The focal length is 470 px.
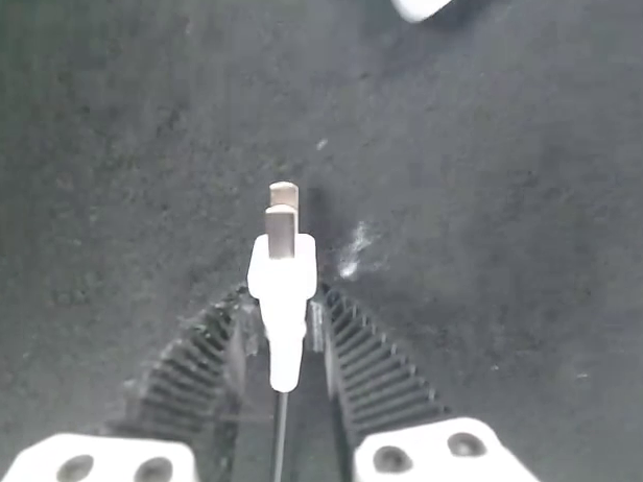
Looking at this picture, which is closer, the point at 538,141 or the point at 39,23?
the point at 39,23

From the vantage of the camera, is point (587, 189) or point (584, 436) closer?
point (587, 189)

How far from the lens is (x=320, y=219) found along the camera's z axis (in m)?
0.127

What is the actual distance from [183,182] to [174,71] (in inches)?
1.04

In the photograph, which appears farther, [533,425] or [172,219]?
[533,425]

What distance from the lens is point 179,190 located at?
0.394 feet

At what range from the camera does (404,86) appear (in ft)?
0.390

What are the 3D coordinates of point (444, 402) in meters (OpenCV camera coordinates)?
(0.022, 0.029, 0.087)

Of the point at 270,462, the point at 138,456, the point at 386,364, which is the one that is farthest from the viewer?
the point at 270,462

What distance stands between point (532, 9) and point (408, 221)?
0.061 meters

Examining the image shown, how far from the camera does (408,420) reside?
84 mm

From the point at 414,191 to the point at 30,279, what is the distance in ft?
0.337

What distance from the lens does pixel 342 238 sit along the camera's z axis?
0.129 metres

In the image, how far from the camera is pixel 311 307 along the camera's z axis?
0.391ft

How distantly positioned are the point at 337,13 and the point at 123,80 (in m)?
0.053

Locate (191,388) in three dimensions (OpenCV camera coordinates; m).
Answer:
(-0.024, 0.027, 0.089)

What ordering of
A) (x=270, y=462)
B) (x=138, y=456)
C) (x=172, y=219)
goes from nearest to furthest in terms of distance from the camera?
1. (x=138, y=456)
2. (x=172, y=219)
3. (x=270, y=462)

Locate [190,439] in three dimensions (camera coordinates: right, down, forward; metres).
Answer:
(-0.022, 0.033, 0.079)

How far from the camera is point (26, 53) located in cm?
10.7

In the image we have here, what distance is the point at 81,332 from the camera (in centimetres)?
12.8

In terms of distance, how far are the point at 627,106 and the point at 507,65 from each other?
3.7 cm

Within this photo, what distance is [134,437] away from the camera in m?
0.078

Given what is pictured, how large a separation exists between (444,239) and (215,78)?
0.073 metres
